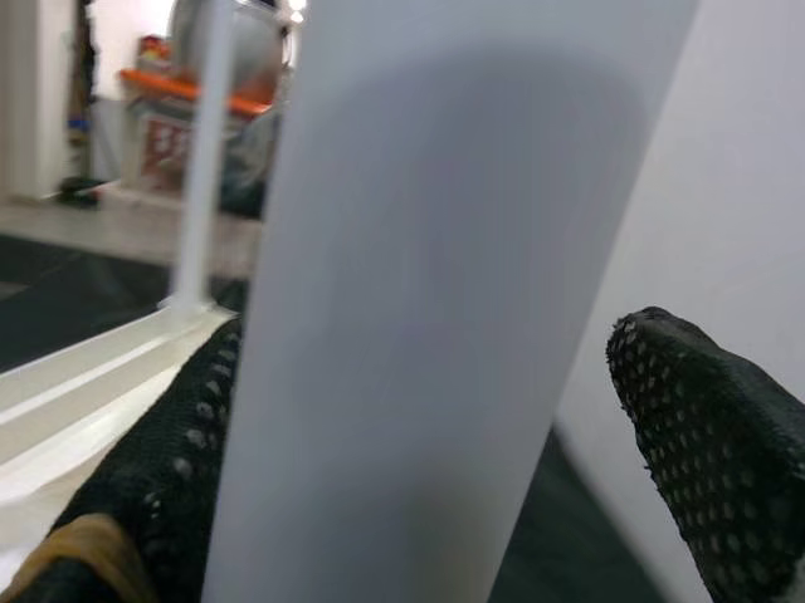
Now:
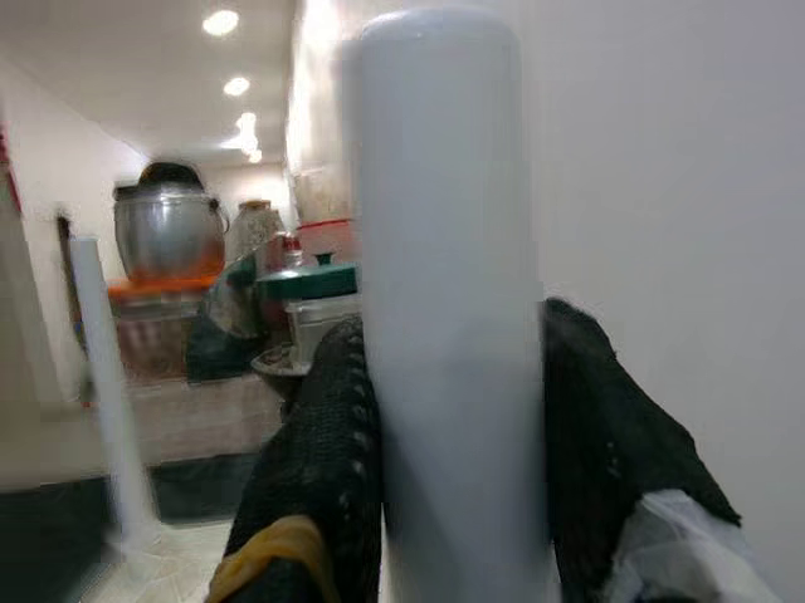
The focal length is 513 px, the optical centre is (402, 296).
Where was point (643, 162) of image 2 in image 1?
out of view
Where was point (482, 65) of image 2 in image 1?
out of view
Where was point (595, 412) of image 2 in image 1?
on the gripper
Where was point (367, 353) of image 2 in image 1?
on the gripper
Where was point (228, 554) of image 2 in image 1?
on the gripper
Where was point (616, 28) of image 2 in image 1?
out of view
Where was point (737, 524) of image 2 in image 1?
on the gripper
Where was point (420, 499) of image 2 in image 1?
moved
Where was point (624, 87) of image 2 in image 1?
out of view
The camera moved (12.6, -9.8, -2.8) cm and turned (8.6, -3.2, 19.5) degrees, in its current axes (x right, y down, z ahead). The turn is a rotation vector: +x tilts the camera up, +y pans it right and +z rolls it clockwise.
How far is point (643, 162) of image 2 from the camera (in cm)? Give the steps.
Same point in image 1: out of view, so can't triangulate
Estimated depth ≈ 39.9 cm
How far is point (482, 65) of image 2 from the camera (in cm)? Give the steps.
Same point in image 1: out of view, so can't triangulate
Estimated depth ≈ 6.8 cm
